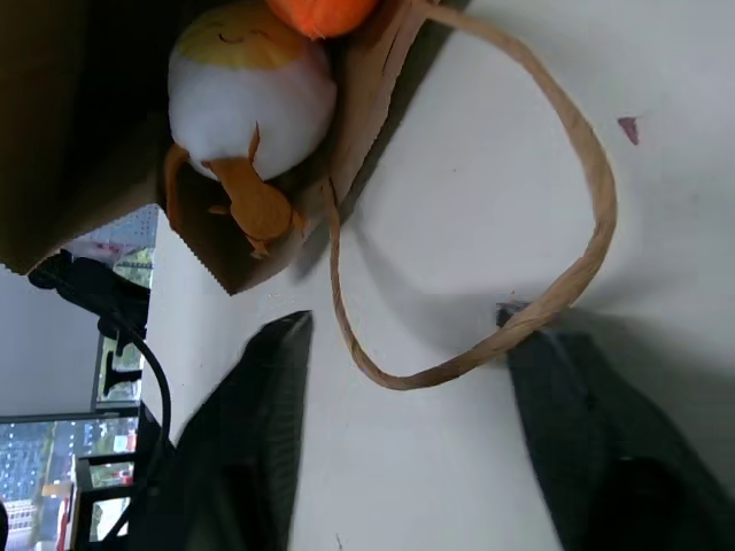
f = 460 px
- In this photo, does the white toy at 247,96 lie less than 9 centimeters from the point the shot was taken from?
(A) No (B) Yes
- A
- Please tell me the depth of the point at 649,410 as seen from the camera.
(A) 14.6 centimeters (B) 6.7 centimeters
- B
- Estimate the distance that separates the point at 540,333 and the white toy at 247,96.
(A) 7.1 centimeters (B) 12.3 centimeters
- B
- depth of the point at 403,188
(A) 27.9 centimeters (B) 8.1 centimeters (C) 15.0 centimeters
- C
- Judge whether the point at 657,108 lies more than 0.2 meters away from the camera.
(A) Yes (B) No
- B
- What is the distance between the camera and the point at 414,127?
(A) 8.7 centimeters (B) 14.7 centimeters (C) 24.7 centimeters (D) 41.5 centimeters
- B
